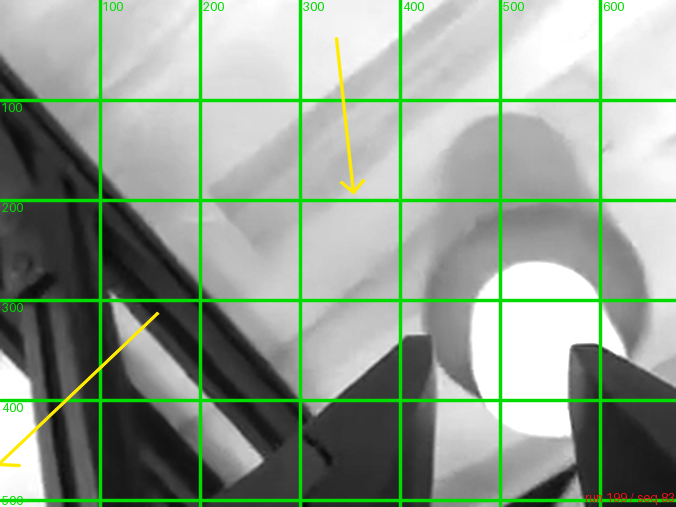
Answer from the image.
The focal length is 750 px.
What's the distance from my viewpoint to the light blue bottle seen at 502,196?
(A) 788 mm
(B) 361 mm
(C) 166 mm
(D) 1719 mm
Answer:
(C)
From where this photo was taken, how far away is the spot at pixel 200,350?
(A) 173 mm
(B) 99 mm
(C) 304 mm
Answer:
(C)
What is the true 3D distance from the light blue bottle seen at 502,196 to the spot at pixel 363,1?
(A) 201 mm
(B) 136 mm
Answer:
(B)
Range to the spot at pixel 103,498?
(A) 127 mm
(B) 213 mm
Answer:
(B)
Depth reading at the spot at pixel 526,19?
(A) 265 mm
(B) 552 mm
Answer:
(A)
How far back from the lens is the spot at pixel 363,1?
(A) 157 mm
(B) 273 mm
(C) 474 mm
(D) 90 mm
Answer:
(B)
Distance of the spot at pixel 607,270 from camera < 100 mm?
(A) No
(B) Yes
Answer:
(A)
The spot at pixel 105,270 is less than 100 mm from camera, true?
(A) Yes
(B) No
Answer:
(B)
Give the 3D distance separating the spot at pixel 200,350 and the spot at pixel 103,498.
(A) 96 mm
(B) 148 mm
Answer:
(A)
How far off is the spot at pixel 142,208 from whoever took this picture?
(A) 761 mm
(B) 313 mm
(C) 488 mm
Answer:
(B)
